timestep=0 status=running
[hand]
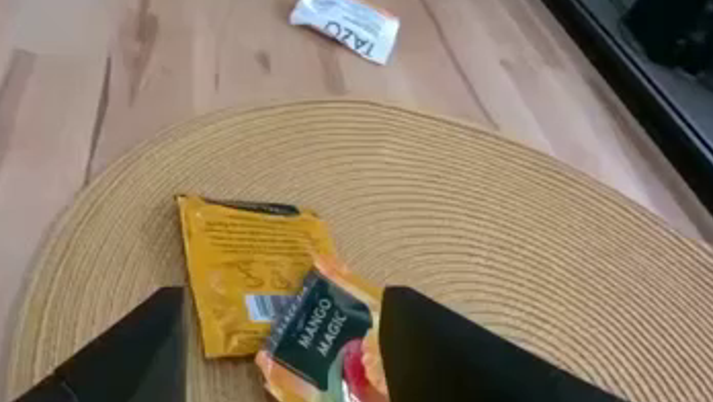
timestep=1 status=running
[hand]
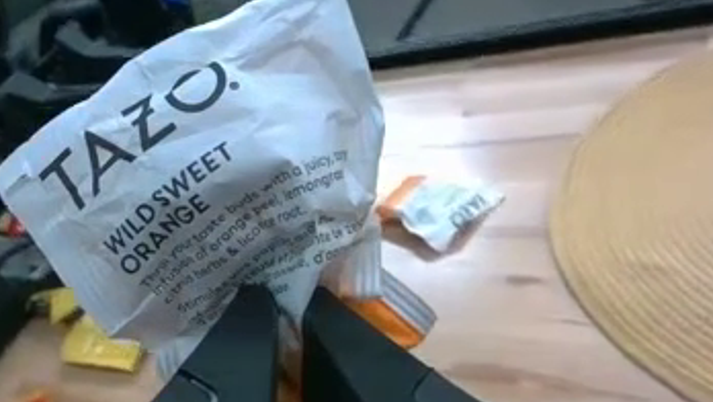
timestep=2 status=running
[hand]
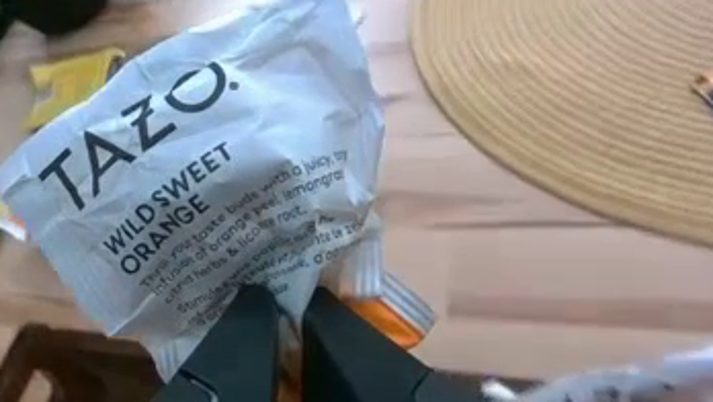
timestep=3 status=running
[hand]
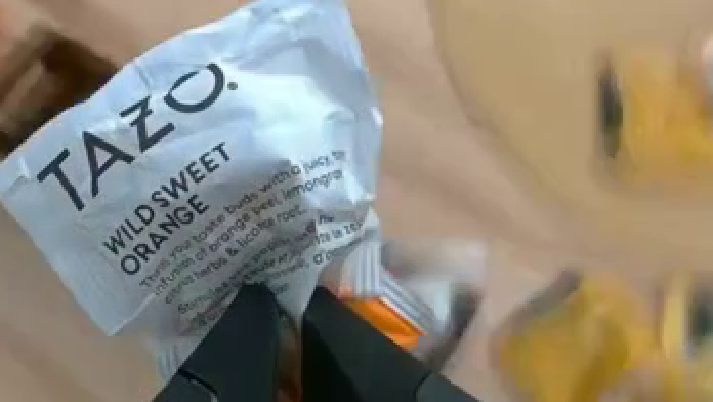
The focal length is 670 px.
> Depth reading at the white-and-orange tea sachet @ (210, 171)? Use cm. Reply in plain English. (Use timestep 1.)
Roughly 9.7 centimetres.
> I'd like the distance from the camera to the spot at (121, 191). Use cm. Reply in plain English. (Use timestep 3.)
Maybe 10.1 centimetres.
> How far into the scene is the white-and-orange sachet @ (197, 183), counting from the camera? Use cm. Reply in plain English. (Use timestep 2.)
Maybe 9.8 centimetres.
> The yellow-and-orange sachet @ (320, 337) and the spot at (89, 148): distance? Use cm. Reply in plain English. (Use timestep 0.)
Estimated: 12.6 centimetres.
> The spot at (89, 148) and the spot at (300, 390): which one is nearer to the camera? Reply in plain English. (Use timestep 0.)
The spot at (300, 390), I think.
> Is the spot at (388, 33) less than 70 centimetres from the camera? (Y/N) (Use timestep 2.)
Y
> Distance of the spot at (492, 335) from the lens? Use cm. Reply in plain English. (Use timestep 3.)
The depth is 33.3 centimetres.
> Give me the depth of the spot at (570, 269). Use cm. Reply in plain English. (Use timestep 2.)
27.2 centimetres, roughly.
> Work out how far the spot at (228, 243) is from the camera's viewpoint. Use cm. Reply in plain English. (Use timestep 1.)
The spot at (228, 243) sits about 10.1 centimetres away.
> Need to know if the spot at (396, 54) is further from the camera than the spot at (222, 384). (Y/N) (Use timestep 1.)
Y
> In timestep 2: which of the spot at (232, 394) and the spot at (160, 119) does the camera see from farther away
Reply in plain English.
The spot at (160, 119) is deeper.
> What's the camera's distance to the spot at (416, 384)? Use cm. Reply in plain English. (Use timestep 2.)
7.4 centimetres.
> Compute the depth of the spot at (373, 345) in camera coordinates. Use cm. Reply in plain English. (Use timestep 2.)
Depth: 8.4 centimetres.
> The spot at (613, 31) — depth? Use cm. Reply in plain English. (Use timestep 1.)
Its depth is about 57.7 centimetres.
